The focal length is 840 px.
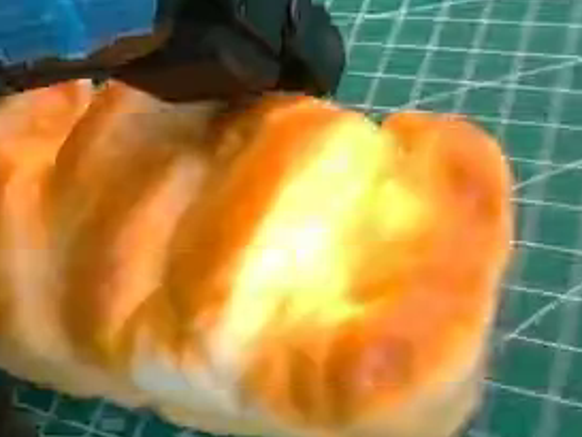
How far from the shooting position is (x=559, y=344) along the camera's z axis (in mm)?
154

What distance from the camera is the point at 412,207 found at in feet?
0.426

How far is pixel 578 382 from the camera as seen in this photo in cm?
15.0

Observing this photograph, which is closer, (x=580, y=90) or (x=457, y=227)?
(x=457, y=227)

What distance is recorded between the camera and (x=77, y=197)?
5.26 inches

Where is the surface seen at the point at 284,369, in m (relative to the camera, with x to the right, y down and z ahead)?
(-0.001, 0.021, 0.121)

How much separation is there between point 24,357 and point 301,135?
0.059 metres

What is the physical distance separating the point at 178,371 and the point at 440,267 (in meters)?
0.041

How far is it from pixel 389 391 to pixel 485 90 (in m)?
0.095

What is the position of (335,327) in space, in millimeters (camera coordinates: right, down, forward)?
(6, 15, 121)

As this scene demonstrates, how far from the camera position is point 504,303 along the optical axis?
16.1 centimetres

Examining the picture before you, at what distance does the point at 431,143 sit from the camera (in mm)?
135

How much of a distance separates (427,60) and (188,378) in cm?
10.8

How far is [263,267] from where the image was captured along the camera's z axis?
122 mm

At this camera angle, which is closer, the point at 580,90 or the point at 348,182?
the point at 348,182

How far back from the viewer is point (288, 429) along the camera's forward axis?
0.125 m

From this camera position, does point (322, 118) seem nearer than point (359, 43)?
Yes
